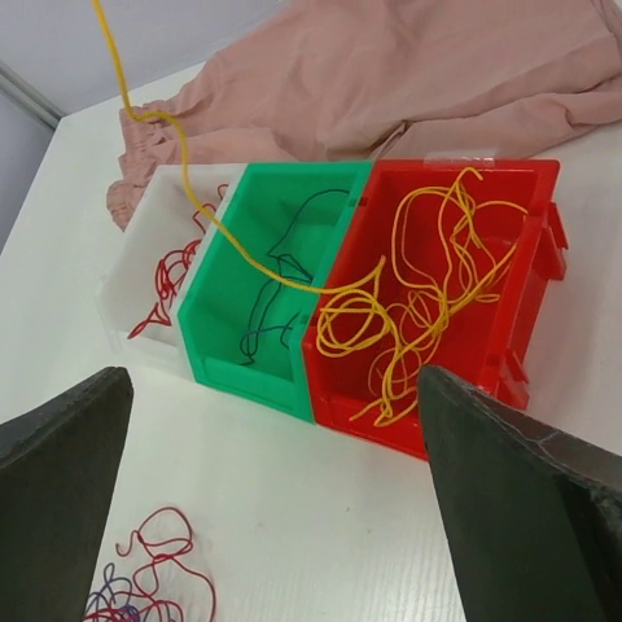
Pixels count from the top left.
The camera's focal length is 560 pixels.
range to the white bin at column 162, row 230 from gripper tips (cm): 42
